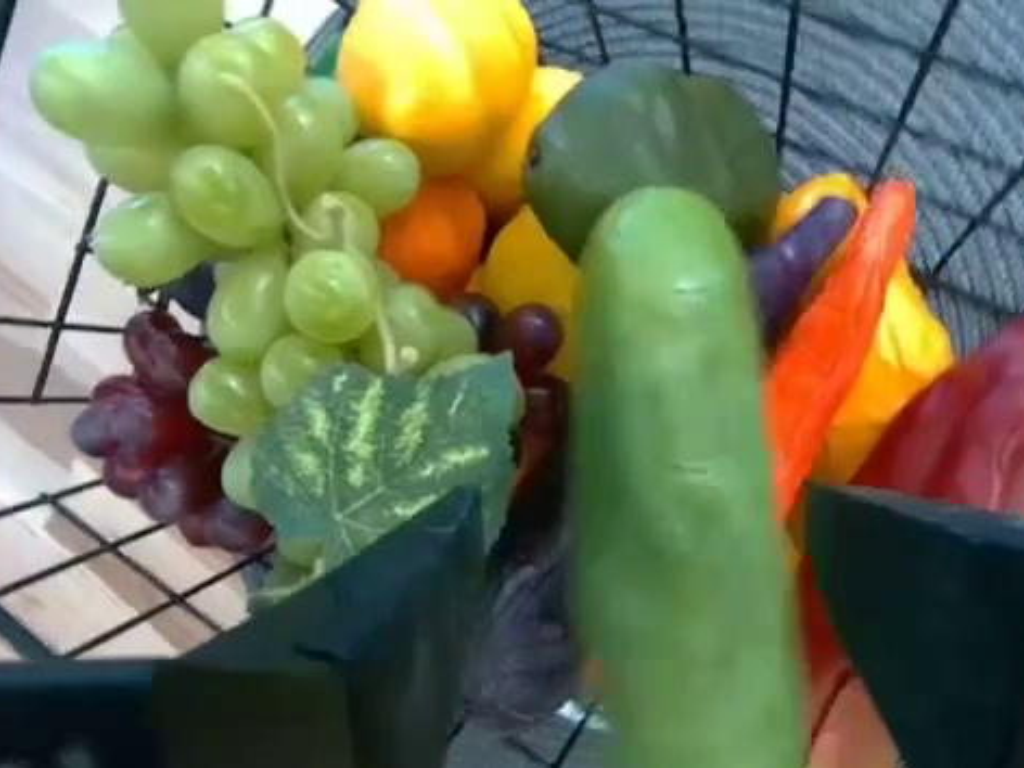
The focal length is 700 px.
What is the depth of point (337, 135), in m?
0.148
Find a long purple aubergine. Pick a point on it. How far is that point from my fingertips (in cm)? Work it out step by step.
Where the fingertips would meet: at (648, 511), depth ≈ 10.9 cm
Long purple aubergine: at (788, 261), depth ≈ 16.8 cm
Ahead = object depth − fingertip depth = 16.8 − 10.9 = 5.9 cm
Right of the fingertips ≈ 4.0 cm
Down from the fingertips ≈ -5.0 cm
Distance = √(ahead² + right² + down²) = √(5.9² + 4.0² + (-5.0)²) = 8.7 cm
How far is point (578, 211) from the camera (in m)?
0.163
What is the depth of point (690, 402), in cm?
11.3
